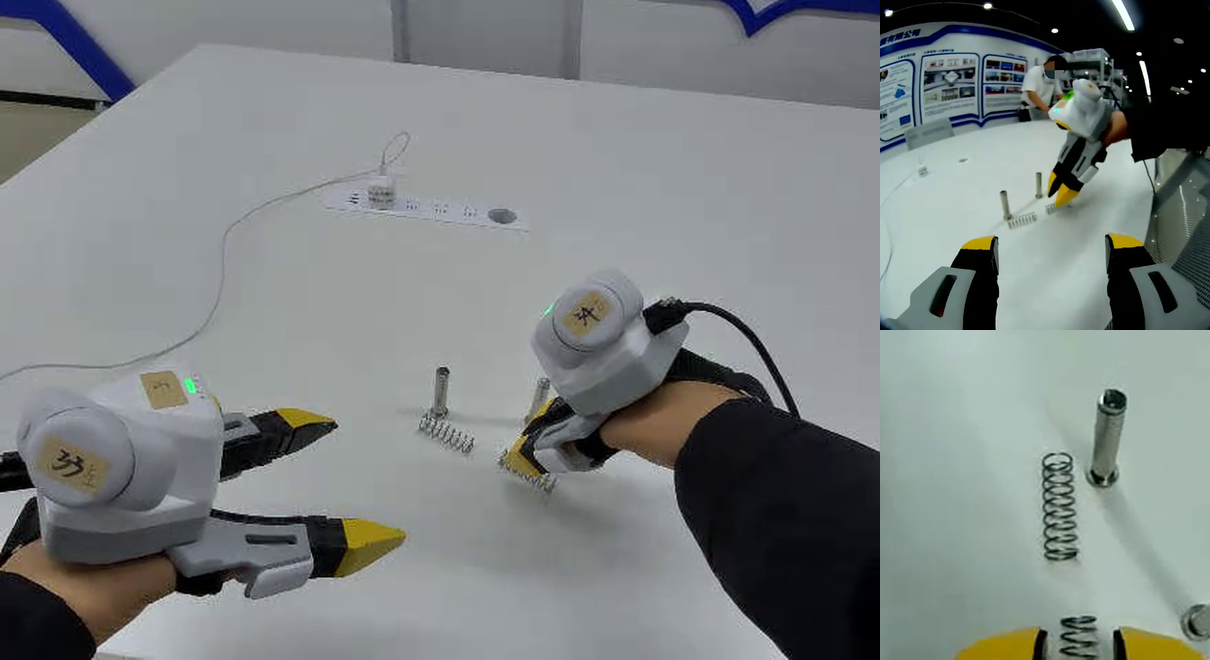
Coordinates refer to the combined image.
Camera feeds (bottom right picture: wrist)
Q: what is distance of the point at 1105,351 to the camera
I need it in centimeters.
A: I'd say 22.6 centimeters.
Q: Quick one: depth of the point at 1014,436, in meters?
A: Roughly 0.197 meters from the viewpoint.
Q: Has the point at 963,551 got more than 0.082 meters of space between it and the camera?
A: yes
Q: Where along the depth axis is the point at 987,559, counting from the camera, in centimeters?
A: Estimated at 16.6 centimeters.
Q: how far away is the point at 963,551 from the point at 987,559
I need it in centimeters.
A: ~1.3 centimeters
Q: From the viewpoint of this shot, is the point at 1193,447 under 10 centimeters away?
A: no
